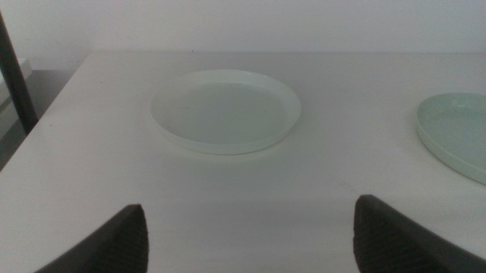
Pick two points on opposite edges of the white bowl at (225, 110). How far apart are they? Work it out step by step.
Real size ≈ 18.2 cm
Edges: (151, 112), (301, 112)
Size in the image = 301 - 151 = 150 px
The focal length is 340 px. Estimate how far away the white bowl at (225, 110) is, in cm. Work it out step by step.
Distance = focal length × real size / size in the image = 340 × 18.2 / 150 = 41.3 cm
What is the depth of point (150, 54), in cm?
59.9
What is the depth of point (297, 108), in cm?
43.1
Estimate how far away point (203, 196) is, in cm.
31.9
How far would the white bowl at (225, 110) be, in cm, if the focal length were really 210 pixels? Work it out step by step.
Distance = focal length × real size / size in the image = 210 × 18.2 / 150 = 25.5 cm
